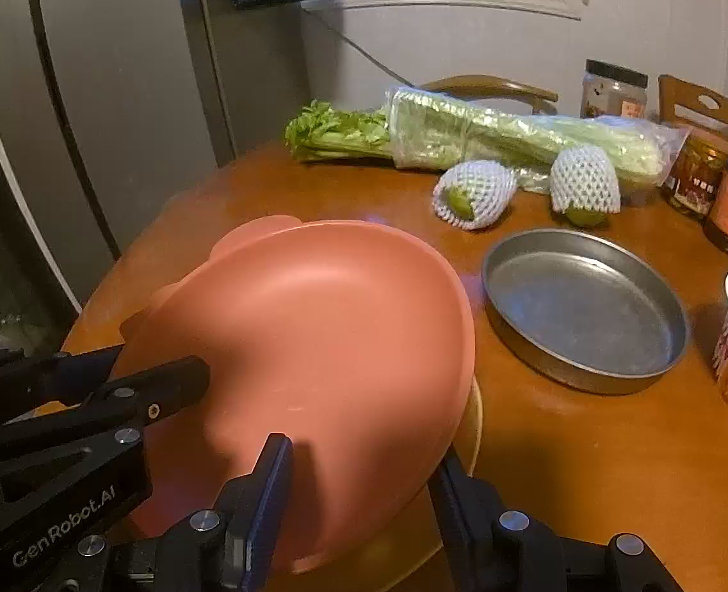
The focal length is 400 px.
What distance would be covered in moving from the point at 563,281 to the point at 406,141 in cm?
21.0

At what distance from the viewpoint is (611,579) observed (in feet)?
0.166

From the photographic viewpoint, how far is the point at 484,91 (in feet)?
3.745

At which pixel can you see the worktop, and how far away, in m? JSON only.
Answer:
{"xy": [593, 468], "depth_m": 0.145}

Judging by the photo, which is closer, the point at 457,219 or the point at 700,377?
the point at 700,377

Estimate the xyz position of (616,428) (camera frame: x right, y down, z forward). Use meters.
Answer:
(0.126, 0.062, 0.159)

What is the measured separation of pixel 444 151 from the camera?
36.5 centimetres

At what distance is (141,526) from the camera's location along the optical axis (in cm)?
9.5

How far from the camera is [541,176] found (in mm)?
341

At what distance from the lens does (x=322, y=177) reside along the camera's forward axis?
1.338ft

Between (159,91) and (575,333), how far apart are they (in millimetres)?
885

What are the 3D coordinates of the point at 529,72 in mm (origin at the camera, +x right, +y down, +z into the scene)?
(547, -769, 1093)

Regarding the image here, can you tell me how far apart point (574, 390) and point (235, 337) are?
0.169m

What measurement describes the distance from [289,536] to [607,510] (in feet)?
0.436

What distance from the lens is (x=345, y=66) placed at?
47.33 inches

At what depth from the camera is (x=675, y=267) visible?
0.259m

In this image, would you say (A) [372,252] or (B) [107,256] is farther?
(B) [107,256]

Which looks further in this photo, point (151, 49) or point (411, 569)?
point (151, 49)
